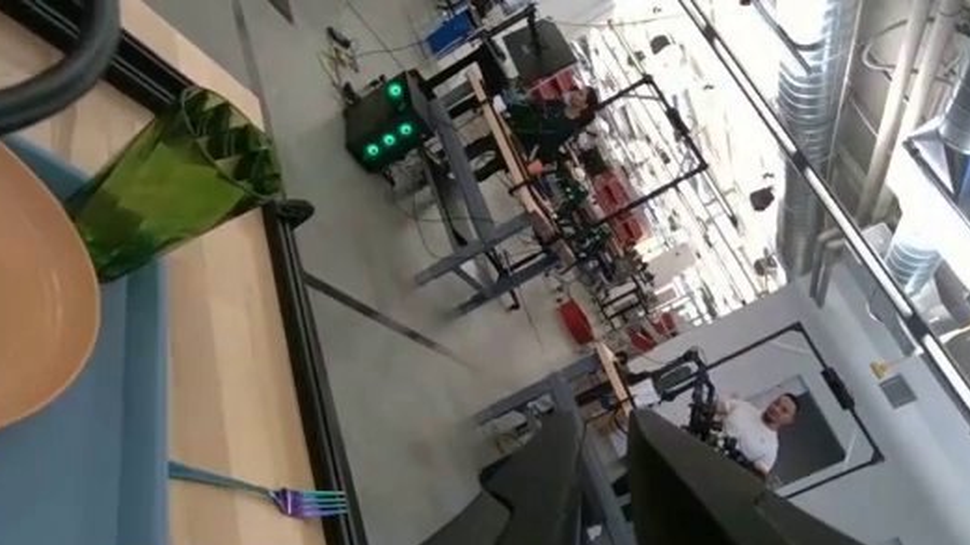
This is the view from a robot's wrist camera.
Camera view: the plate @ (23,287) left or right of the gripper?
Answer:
My answer: left.
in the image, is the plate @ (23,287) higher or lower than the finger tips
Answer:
The plate @ (23,287) is higher in the image.
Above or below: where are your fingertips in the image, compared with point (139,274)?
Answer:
The fingertips appear below point (139,274) in the image.
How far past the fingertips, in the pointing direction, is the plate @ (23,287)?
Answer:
About 27.7 cm along the axis.
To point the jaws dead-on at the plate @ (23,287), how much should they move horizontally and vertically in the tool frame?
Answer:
The gripper should go 34.8 cm left and 5.2 cm down.
